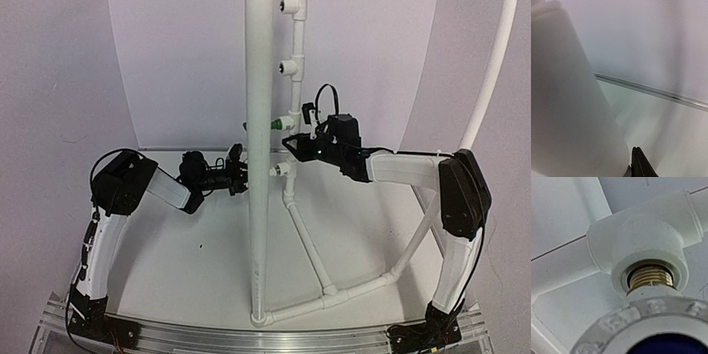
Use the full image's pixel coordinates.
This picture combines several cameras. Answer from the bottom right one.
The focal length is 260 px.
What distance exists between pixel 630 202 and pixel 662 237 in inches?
21.14

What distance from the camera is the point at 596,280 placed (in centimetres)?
43.5

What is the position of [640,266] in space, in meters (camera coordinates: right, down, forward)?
(0.011, 0.001, 0.134)

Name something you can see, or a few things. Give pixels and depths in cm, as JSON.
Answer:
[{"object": "tee", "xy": [642, 240], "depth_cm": 13.6}]

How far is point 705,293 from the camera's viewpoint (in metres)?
0.719

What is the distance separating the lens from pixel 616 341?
0.087 meters

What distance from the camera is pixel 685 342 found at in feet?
0.255

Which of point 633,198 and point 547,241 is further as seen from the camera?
point 633,198

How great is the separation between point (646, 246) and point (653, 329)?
0.058 m

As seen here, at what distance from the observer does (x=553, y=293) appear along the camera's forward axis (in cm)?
30.4

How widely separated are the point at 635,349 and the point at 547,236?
0.895ft

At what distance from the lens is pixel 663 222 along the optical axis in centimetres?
14.2

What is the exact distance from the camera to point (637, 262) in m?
0.134

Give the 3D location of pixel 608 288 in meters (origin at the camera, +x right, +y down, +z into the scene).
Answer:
(-0.019, 0.041, 0.475)

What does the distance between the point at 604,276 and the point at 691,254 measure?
0.305 meters

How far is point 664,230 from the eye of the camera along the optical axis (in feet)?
0.455
